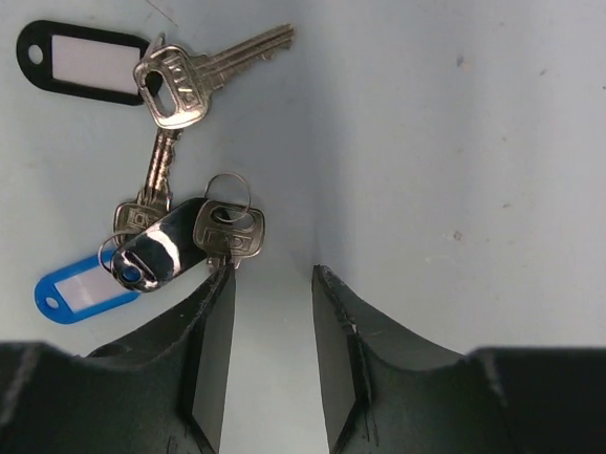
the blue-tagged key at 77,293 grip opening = 2.2 centimetres
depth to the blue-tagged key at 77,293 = 16.3 centimetres
